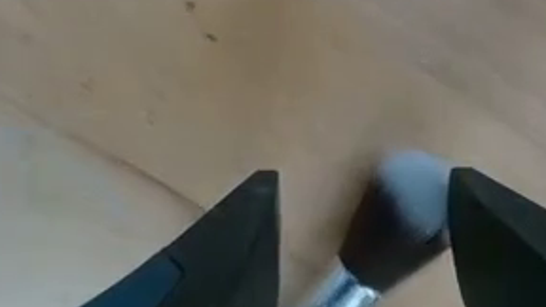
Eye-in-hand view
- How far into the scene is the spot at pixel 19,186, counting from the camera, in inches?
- Around 4.6 inches.
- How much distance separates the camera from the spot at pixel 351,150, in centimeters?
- I'd say 11.6 centimeters.
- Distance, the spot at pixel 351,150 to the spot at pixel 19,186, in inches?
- ~2.4 inches
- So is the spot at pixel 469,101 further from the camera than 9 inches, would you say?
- nope
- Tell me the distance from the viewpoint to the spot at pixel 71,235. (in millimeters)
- The depth is 123 millimeters.
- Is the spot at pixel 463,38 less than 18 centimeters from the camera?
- yep
